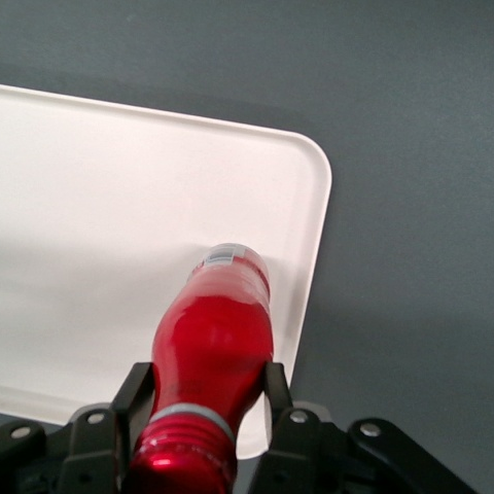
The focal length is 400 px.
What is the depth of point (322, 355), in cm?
33.0
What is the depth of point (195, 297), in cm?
16.5
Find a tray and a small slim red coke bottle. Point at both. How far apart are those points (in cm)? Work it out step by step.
Tray: at (57, 216), depth: about 32.3 cm
Small slim red coke bottle: at (213, 347), depth: about 13.7 cm
Offset in the image plane: about 14.8 cm
Depth offset = 32.3 - 13.7 = 18.6 cm
Total distance = sqrt(offset in the image plane^2 + depth offset^2) = sqrt(14.8^2 + 18.6^2) = 23.8 cm
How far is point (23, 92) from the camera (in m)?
0.310
